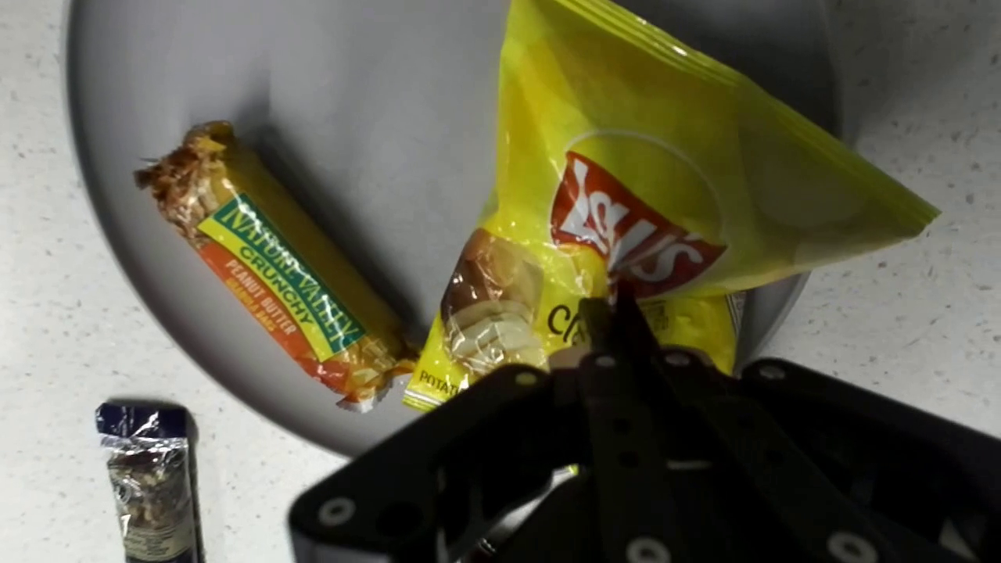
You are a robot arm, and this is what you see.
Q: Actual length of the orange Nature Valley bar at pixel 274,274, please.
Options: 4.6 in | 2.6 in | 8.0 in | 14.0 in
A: 4.6 in
